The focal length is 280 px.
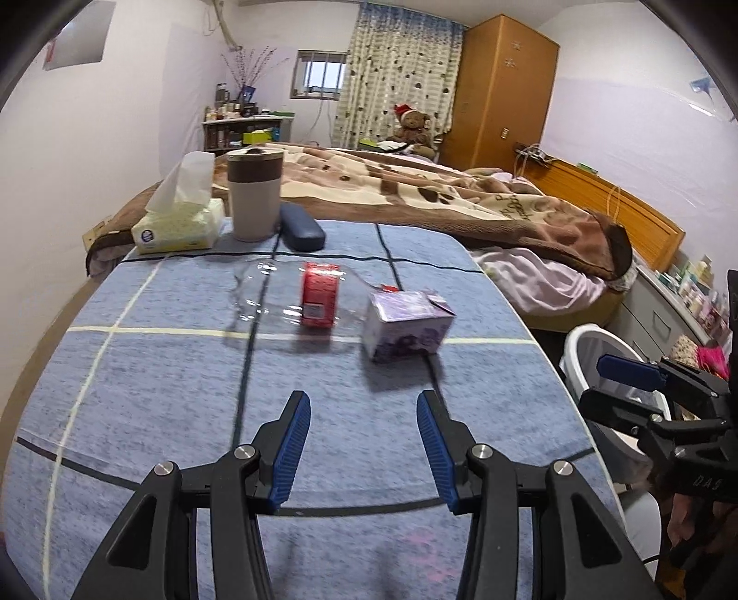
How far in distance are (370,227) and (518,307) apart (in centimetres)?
44.1

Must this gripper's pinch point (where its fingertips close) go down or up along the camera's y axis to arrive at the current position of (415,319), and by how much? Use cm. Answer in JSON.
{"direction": "up", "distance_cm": 3.8}

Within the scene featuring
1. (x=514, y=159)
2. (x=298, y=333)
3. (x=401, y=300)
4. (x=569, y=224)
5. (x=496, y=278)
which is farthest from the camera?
(x=514, y=159)

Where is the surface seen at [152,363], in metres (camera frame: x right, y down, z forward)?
(-0.193, 0.036, 0.202)

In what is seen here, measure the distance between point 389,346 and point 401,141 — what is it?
8.546ft

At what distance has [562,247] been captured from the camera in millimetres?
726

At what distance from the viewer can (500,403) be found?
234 millimetres

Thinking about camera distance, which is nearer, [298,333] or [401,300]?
[401,300]

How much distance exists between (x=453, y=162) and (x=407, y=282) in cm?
231.9

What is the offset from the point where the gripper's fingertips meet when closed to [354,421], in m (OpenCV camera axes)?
(-0.008, 0.038, 0.073)

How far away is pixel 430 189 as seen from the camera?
0.950m

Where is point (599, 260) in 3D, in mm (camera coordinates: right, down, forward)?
(806, -218, 715)

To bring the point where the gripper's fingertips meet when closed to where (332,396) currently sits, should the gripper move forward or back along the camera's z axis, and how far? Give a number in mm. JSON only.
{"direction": "forward", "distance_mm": 87}

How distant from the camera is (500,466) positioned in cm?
6.7

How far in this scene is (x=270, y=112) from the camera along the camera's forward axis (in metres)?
1.966

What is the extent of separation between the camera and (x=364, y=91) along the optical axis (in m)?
1.923

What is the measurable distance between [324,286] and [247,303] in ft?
0.338

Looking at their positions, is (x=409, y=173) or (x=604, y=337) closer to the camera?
(x=604, y=337)

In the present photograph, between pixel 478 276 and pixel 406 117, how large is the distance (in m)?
2.478

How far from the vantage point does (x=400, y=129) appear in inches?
85.70

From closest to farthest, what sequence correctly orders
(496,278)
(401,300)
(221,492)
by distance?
(221,492) → (401,300) → (496,278)

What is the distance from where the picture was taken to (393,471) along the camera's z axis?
177 millimetres

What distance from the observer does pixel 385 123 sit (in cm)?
215.6

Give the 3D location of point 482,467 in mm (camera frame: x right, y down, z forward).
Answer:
(33, 41, 69)

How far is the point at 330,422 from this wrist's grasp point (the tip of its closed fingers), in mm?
83

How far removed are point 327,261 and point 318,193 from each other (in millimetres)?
484

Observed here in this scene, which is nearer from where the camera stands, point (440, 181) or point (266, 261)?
point (266, 261)
